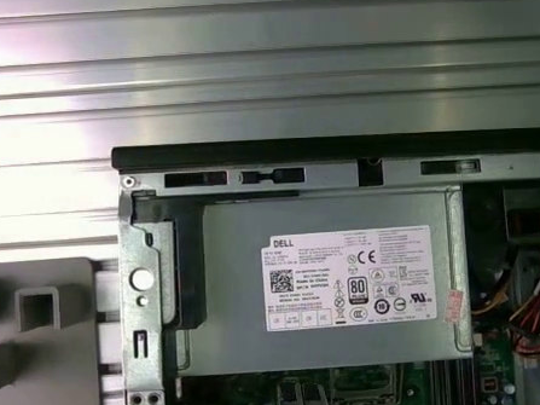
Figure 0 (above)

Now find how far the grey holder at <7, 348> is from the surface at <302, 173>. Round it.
28 centimetres or so.
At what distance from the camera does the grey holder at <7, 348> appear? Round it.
About 35 centimetres from the camera.
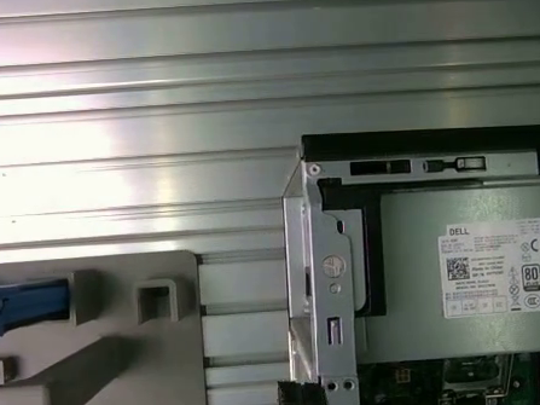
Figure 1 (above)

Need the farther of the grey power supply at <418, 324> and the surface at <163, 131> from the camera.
The surface at <163, 131>, I'd say.
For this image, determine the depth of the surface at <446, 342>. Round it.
Estimated at 21 centimetres.
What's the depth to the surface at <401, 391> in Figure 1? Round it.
About 34 centimetres from the camera.
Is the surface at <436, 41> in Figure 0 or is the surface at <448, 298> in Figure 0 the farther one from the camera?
The surface at <436, 41> in Figure 0 is further away.
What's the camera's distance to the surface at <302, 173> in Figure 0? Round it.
21 centimetres or so.
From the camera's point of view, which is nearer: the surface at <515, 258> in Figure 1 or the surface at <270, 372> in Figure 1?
the surface at <515, 258> in Figure 1
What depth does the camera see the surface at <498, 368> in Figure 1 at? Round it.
That's 34 centimetres.
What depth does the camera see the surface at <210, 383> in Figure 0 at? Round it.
34 centimetres, roughly.
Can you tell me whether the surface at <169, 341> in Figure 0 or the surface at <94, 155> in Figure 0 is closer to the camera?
Looks like the surface at <169, 341> in Figure 0.
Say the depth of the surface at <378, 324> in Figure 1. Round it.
That's 21 centimetres.
